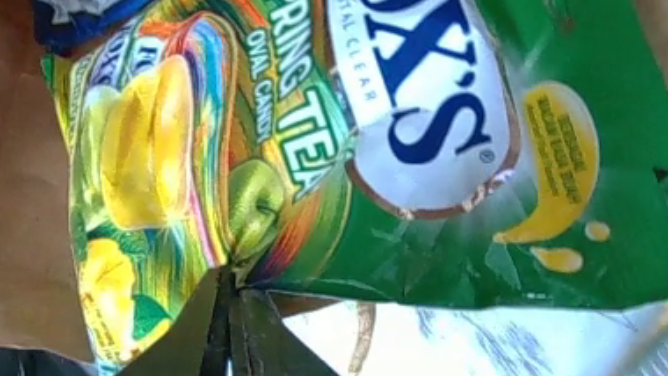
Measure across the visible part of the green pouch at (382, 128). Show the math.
Real span ≈ 13.9 cm
Opposite edges: (77, 264), (634, 17)
Apparent span = sqrt((634 - 77)^2 + (264 - 17)^2) = 609 px
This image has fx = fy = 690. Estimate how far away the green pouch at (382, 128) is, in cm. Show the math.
Depth = focal length * real span / apparent span = 690 * 13.9 / 609 = 15.7 cm
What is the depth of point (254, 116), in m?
0.16
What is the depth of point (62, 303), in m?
0.21
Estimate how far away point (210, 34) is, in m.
0.17
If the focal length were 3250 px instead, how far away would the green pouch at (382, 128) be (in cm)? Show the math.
Depth = focal length * real span / apparent span = 3250 * 13.9 / 609 = 74.2 cm
